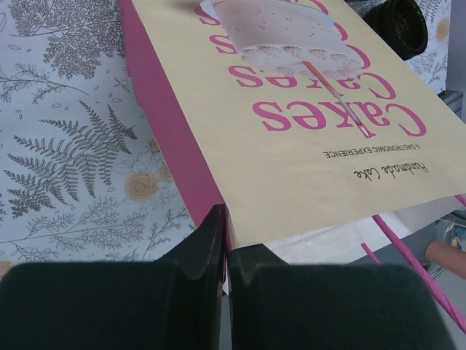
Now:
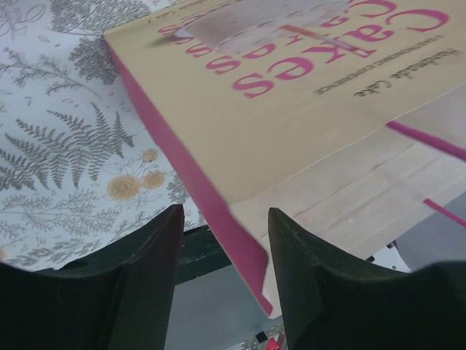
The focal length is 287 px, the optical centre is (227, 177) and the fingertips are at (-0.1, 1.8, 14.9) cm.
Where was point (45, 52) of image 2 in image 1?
[19, 60]
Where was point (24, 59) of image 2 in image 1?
[2, 72]
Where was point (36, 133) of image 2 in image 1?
[37, 146]
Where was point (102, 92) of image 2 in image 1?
[87, 88]
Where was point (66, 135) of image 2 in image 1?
[66, 141]
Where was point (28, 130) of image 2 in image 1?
[28, 145]
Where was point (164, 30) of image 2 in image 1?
out of view
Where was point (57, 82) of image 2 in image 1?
[40, 88]
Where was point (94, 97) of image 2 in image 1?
[80, 95]
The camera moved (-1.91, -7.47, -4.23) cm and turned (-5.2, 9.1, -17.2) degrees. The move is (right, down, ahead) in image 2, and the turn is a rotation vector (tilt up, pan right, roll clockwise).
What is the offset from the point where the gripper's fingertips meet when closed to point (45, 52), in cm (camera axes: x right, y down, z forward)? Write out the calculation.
Match in image 1: (19, 60)
Lens distortion: small
Corrected for the turn = (19, 60) rotated by (5.2, -9.1, 17.2) degrees = (-15, -67)
Disparity in y = -67 - 52 = -119 px
Pixels from centre = -67 - 177 = -244 px
Depth = (focal length × move down - pixels from centre × move ahead) / disparity = (287 × (-7.47) - (-244) × (-4.23)) / (-119) = (-2143.89 - 1032.12) / (-119) = -3176.01 / (-119) = 26.7 cm
Right of the camera ≈ -17.2 cm
Down from the camera ≈ -11.8 cm
Offset = (right, down, depth) - fingertips = (-17.2, -11.8, 26.7) - (-0.1, 1.8, 14.9) = (-17.1, -13.6, 11.8) cm
Would closing now pinch that exact spot? no
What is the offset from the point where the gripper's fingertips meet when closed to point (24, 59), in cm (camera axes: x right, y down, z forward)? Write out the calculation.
Match in image 1: (2, 72)
Lens distortion: small
Corrected for the turn = (2, 72) rotated by (5.2, -9.1, 17.2) degrees = (-41, -61)
Disparity in y = -61 - 59 = -120 px
Pixels from centre = -61 - 177 = -238 px
Depth = (focal length × move down - pixels from centre × move ahead) / disparity = (287 × (-7.47) - (-238) × (-4.23)) / (-120) = (-2143.89 - 1006.74) / (-120) = -3150.63 / (-120) = 26.3 cm
Right of the camera ≈ -19.0 cm
Down from the camera ≈ -11.0 cm
Offset = (right, down, depth) - fingertips = (-19.0, -11.0, 26.3) - (-0.1, 1.8, 14.9) = (-18.9, -12.8, 11.4) cm
Would closing now pinch that exact spot? no
